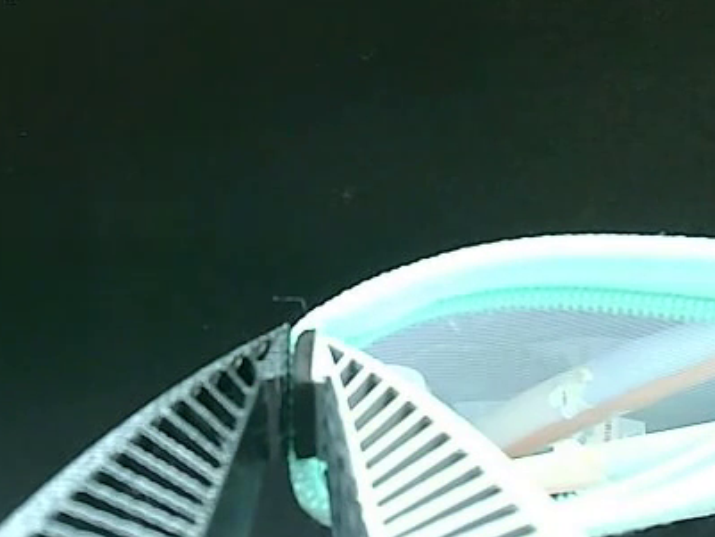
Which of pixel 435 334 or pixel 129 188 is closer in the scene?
pixel 435 334

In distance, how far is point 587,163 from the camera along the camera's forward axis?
0.264 metres

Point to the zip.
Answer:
(605, 305)

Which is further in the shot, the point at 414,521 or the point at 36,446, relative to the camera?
the point at 36,446

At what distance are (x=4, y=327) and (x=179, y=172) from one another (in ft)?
0.257

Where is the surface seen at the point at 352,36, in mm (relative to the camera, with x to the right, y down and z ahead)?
(-2, -79, 270)

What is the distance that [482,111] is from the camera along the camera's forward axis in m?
0.267

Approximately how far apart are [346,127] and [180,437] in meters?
0.178

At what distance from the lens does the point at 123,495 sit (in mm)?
96

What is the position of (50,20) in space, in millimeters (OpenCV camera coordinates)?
(-106, -85, 278)

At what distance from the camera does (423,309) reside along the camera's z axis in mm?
156

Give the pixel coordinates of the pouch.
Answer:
(605, 434)

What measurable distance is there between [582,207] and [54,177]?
0.584 ft

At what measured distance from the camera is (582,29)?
265mm

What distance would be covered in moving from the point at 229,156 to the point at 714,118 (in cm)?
16.1

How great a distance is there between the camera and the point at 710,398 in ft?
0.536

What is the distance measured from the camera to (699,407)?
164 millimetres

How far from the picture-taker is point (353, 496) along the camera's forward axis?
0.101 metres

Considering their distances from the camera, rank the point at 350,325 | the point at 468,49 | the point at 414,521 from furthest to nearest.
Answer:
the point at 468,49 → the point at 350,325 → the point at 414,521

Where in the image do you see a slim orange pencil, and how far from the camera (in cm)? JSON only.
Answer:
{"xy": [658, 389], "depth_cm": 16.7}
